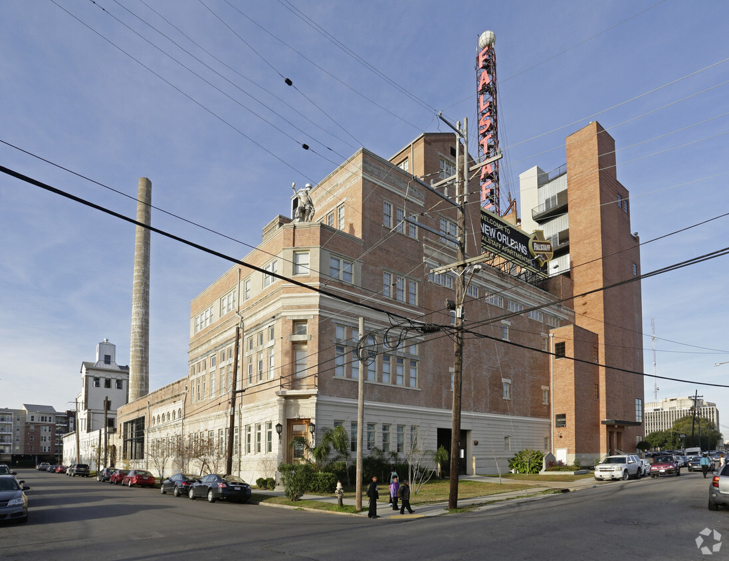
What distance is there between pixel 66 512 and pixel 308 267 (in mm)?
18805

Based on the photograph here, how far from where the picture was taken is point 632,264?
67875 mm

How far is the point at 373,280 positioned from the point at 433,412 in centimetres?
1116

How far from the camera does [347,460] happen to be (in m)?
35.7

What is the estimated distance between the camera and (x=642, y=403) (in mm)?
68188

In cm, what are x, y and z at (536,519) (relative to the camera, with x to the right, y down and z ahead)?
(568, 789, 1959)

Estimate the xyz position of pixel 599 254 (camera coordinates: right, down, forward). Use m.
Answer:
(24.40, -2.72, 61.56)

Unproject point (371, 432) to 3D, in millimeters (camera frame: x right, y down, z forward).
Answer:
(476, 9891, 38656)

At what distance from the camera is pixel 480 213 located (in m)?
51.7

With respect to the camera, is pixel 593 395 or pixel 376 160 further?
pixel 593 395

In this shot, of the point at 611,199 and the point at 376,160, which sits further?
the point at 611,199

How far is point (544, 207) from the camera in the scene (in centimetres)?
7450

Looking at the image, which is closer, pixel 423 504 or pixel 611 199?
pixel 423 504

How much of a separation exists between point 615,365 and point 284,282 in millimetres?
39926

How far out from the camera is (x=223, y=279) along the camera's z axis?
49844mm

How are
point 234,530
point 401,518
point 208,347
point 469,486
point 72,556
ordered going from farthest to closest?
point 208,347
point 469,486
point 401,518
point 234,530
point 72,556

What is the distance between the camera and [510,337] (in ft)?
182

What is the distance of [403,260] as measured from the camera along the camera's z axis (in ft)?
141

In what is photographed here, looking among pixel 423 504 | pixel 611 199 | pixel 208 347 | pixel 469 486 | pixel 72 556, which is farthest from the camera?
pixel 611 199

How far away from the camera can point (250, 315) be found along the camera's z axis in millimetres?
42781

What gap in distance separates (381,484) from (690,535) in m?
22.5

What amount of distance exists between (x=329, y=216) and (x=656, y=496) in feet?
90.7

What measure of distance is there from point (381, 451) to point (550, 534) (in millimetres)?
23168
